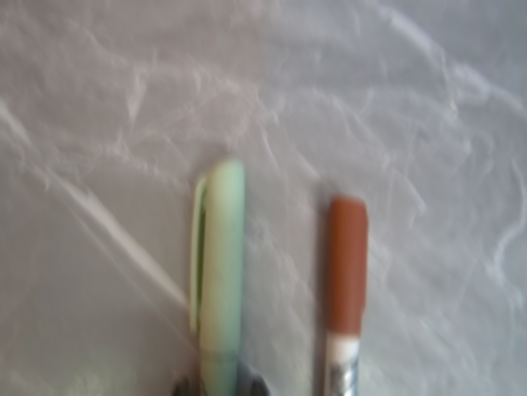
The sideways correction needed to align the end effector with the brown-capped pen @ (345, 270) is 1.6 in right.
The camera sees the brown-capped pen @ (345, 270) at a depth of 3.6 in.
